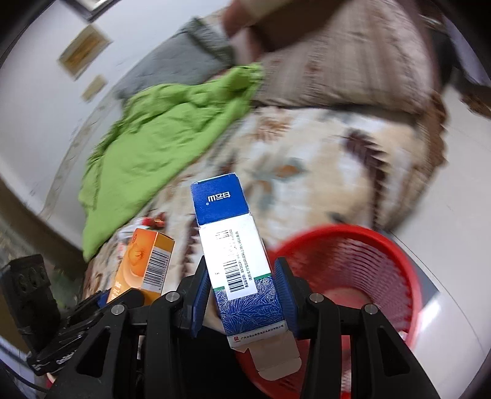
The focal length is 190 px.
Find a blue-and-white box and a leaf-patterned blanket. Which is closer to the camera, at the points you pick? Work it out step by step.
Blue-and-white box: pixel (239, 272), depth ~ 10.5 cm
Leaf-patterned blanket: pixel (307, 168), depth ~ 29.9 cm
Compare the depths: 10.5 < 29.9
Answer: blue-and-white box
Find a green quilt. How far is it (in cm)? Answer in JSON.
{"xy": [168, 125], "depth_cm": 72.9}
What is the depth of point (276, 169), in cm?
34.6
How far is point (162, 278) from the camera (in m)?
0.158
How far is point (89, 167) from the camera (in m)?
0.770
